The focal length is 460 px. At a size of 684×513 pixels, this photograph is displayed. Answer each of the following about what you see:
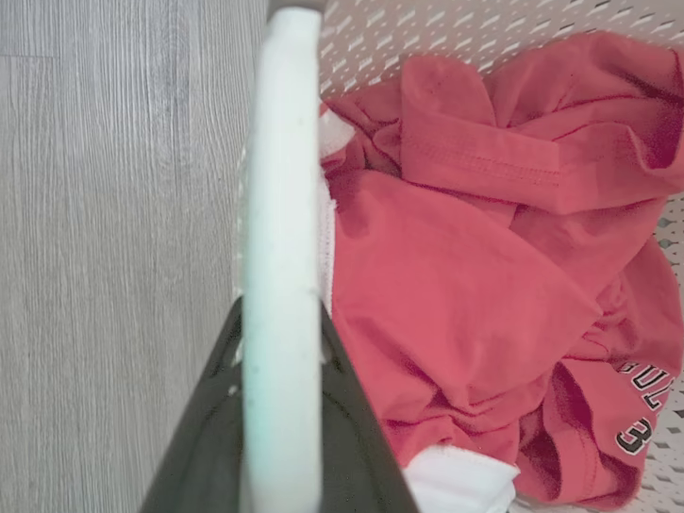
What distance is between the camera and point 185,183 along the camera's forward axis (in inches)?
16.72

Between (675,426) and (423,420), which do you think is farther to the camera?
(675,426)

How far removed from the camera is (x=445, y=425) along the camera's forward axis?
0.627 ft

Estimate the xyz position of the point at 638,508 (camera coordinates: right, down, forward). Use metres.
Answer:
(0.128, 0.109, 0.210)

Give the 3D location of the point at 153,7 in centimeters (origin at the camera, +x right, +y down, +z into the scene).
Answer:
(-18.6, -24.7, 42.8)

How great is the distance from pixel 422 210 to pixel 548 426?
0.120 m

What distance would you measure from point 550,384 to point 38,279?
0.390 meters

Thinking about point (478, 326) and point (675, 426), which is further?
point (675, 426)

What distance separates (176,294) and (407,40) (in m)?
0.320

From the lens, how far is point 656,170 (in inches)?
7.55

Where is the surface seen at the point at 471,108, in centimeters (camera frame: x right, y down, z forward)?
(5.2, -6.0, 19.1)

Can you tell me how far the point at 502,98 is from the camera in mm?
196

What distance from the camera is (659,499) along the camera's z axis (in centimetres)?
21.5

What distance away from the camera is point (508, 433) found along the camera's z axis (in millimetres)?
211

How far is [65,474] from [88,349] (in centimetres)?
10.6

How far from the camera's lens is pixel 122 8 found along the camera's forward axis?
41.6cm

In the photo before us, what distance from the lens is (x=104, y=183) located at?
0.398 m

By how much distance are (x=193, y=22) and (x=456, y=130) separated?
0.372m

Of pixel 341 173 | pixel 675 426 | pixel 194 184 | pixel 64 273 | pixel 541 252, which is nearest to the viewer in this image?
pixel 341 173

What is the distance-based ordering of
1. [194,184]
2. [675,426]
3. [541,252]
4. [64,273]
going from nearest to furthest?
[541,252] < [675,426] < [64,273] < [194,184]

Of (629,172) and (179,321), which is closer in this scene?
(629,172)

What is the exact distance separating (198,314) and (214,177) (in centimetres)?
13.2

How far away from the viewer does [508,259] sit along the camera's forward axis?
0.188 metres
